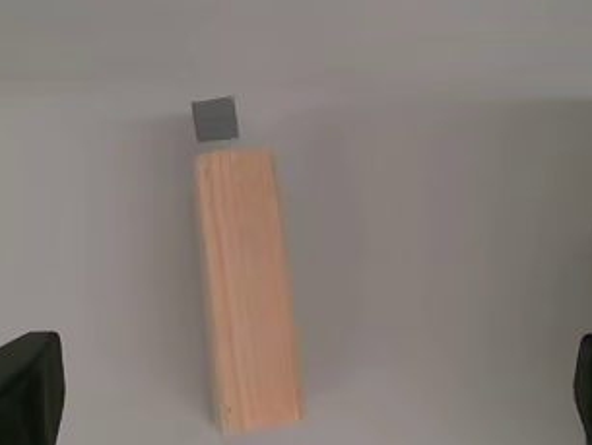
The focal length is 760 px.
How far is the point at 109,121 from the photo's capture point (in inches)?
15.57

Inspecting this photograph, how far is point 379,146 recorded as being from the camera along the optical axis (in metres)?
0.41

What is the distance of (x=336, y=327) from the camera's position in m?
0.39

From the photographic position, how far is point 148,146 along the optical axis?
39.6 cm

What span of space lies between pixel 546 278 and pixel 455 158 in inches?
3.13

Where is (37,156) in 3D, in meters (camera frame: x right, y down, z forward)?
(-0.133, -0.034, 0.386)

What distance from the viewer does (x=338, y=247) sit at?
399mm

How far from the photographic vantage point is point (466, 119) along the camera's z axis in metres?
0.42

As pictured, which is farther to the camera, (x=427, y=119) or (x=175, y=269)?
(x=427, y=119)

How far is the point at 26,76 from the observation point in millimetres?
394

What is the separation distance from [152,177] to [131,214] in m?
0.02

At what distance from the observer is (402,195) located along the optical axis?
410mm

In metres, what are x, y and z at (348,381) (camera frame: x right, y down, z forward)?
(0.025, 0.080, 0.385)

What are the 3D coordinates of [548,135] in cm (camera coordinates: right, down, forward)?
(13.7, -4.8, 43.0)

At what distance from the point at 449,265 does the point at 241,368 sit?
140 mm

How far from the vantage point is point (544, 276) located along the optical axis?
412mm

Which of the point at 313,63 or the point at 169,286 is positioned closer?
the point at 169,286

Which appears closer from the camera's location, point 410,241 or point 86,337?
point 86,337

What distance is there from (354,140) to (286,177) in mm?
42

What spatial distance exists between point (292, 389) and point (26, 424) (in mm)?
237

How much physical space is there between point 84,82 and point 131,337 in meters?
0.14
